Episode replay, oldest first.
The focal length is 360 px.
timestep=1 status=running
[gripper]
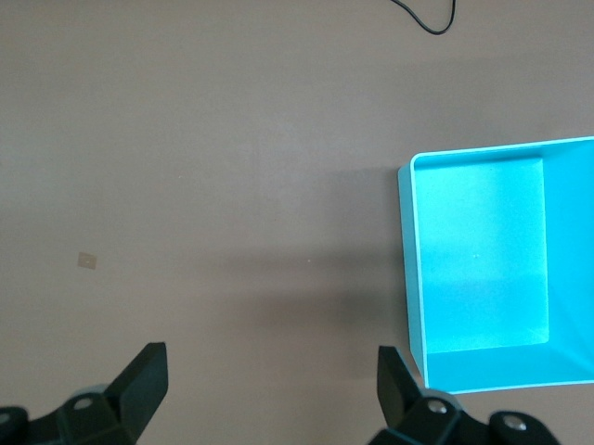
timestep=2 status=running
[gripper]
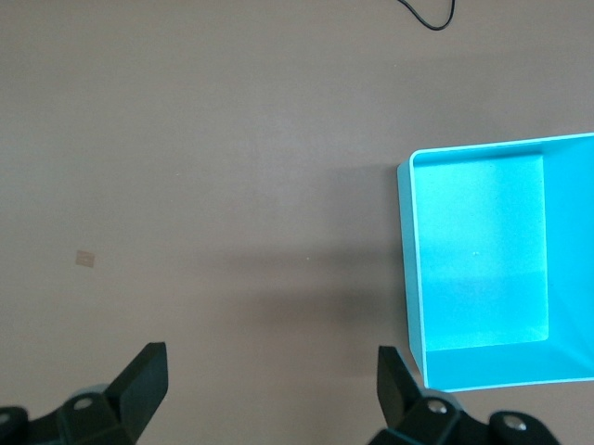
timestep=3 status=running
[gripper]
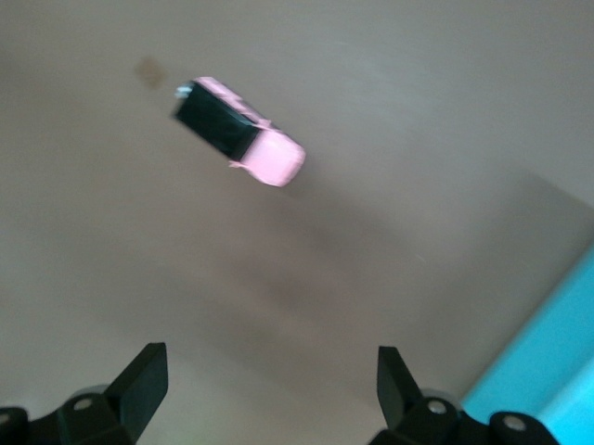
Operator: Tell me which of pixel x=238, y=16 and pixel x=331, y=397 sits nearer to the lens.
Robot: pixel x=238, y=16
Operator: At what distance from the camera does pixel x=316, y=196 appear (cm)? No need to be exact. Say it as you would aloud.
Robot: thirty-nine centimetres
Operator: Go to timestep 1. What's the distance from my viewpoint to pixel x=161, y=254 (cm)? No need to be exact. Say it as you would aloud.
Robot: fifty-seven centimetres
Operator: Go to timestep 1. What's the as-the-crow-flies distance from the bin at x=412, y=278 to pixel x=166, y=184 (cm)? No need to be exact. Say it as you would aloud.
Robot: thirty-nine centimetres
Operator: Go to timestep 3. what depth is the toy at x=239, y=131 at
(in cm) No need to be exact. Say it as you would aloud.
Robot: thirty-three centimetres
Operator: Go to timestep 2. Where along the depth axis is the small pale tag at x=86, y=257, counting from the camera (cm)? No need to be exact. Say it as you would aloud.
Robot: fifty-seven centimetres
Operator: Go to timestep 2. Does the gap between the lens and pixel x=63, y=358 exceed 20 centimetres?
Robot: yes
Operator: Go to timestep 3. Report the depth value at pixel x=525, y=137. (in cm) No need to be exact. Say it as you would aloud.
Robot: thirty-five centimetres
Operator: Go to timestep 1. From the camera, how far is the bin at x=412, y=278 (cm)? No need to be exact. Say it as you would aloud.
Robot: fifty centimetres
